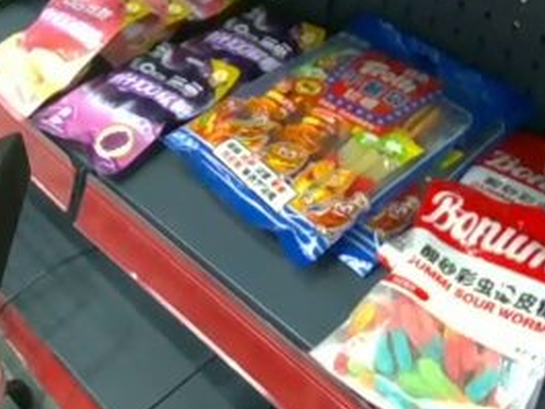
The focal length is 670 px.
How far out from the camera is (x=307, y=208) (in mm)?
468

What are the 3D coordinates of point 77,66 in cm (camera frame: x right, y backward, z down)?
(-17.7, -60.9, -12.5)

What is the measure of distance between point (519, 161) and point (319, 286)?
0.642ft

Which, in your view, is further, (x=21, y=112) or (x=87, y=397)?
(x=87, y=397)

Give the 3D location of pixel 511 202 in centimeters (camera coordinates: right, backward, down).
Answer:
(16.2, -47.1, -0.1)

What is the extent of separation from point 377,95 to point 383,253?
0.14 m

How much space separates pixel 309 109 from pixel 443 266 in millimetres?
169

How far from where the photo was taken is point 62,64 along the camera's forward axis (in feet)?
2.00

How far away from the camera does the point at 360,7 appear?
63.8cm

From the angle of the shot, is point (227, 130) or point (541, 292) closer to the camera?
point (541, 292)

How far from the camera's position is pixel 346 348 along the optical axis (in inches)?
16.66

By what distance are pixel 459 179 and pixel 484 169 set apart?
0.03 m

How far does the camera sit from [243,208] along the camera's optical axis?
0.48 metres

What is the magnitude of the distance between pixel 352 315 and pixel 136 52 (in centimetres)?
34.9

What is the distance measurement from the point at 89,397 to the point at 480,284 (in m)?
0.60

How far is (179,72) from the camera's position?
0.61m

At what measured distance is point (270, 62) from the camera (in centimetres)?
61.3

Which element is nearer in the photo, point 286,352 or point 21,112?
point 286,352

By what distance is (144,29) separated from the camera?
25.28 inches

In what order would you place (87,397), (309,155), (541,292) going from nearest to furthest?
1. (541,292)
2. (309,155)
3. (87,397)

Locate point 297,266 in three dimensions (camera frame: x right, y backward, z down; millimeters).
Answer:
(18, -474, 43)

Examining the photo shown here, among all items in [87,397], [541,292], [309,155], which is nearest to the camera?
[541,292]

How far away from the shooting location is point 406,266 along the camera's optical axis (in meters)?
0.43
